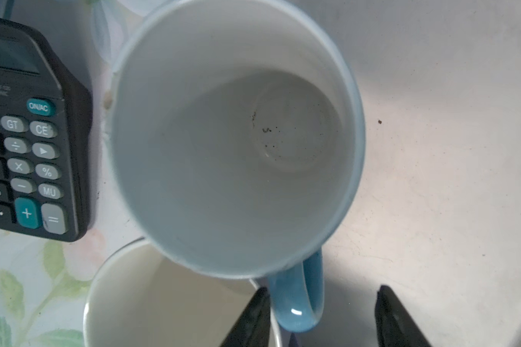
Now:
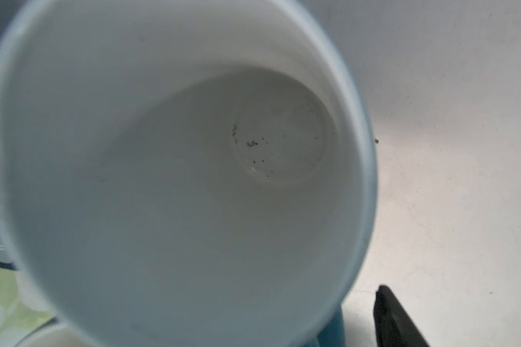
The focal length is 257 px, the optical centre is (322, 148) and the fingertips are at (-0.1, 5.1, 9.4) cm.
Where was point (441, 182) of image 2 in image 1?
[436, 156]
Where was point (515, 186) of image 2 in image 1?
[499, 158]
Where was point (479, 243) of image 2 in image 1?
[471, 210]
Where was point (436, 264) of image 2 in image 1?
[434, 230]
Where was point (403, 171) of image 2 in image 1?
[403, 148]
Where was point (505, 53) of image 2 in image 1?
[487, 44]
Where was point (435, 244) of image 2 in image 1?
[433, 211]
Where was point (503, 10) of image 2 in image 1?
[485, 7]
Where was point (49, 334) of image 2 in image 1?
[134, 249]
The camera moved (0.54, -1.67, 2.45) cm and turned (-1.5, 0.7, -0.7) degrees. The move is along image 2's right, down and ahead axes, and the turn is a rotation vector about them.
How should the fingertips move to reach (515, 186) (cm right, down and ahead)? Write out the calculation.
In image 1: (499, 158)
Lens distortion: small, but non-square pixels can throw off triangulation
Depth ≈ 14.8 cm
Right of the camera ≈ 11.1 cm
Down from the camera ≈ 2.0 cm
From the fingertips = (right, down, depth) - fingertips = (11.1, 2.0, 14.8) - (-0.1, 5.1, 9.4) = (11.2, -3.1, 5.4) cm
Between the fingers? no
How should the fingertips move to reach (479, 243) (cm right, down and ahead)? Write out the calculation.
In image 1: (471, 210)
Lens distortion: small
With the camera's turn undone = (471, 210) rotated by (1.5, -0.7, 0.7) degrees = (465, 204)
Shift in y = 204 - 243 = -39 px
Pixels from centre = 204 - 148 = 56 px
Depth = (focal length · move down - pixels from centre · move ahead) / shift = (257 · (-1.67) - 56 · 2.45) / (-39) = (-429.19 - 137.2) / (-39) = -566.39 / (-39) = 14.5 cm
Right of the camera ≈ 8.9 cm
Down from the camera ≈ 5.0 cm
From the fingertips = (right, down, depth) - fingertips = (8.9, 5.0, 14.5) - (-0.1, 5.1, 9.4) = (9.0, -0.1, 5.1) cm
Between the fingers? no
